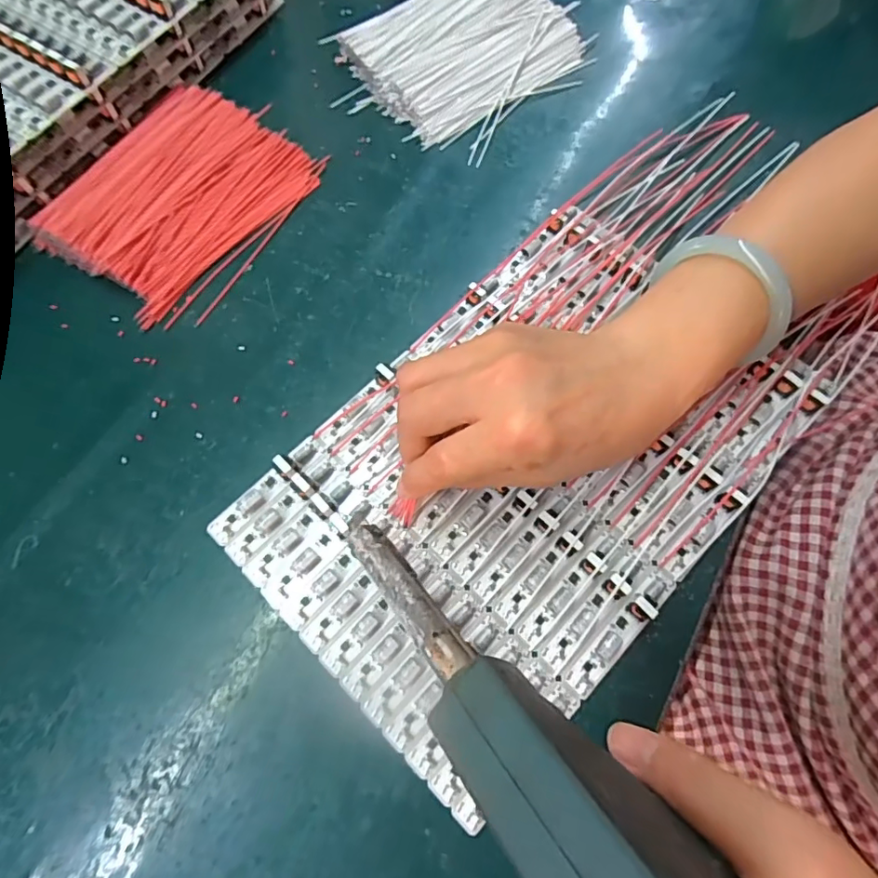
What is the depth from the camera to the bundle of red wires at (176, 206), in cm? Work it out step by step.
Edge pixels: (86, 270), (261, 114)
True span across the line of sight ≈ 15.1 cm
Apparent span = √((261 - 86)² + (270 - 114)²) = 234 px
Focal length ≈ 530 px
Depth = focal length · true span / apparent span = 530 · 15.1 / 234 = 34.2 cm
